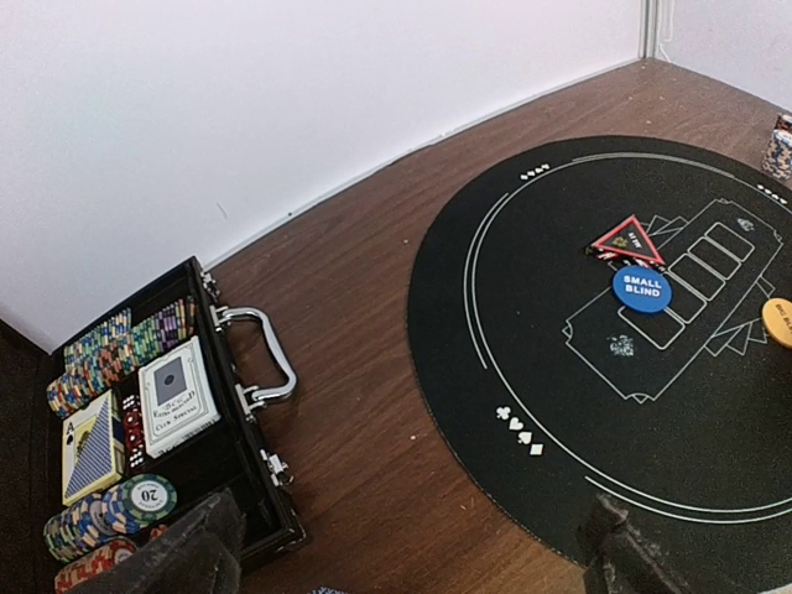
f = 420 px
depth reading for the red-edged triangle marker = 12.4 in.
end effector approach offset of the black case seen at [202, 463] = 4.8 in.
in-plane offset from the gripper's centerline to the red-edged triangle marker = Right 7.1 in and up 0.4 in.
the black case side relative to gripper (left/right) = Left.
